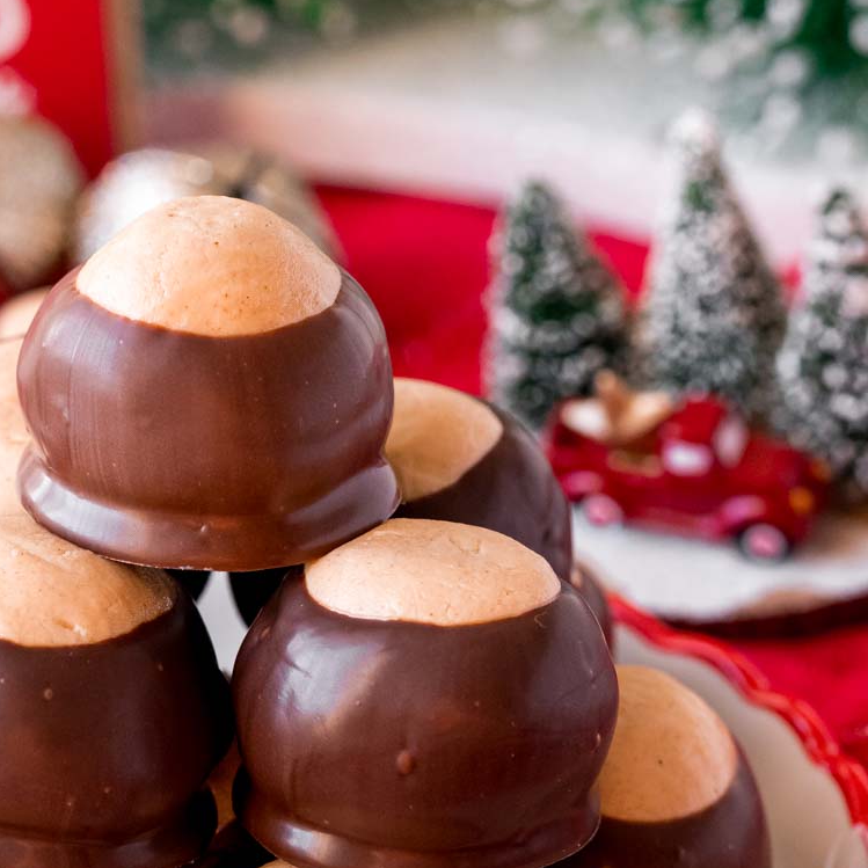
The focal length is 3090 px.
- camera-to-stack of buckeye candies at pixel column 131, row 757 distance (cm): 24.9
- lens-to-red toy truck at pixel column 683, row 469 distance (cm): 34.2
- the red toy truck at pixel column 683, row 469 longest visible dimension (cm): 3.1
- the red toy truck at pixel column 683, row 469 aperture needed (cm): 1.5
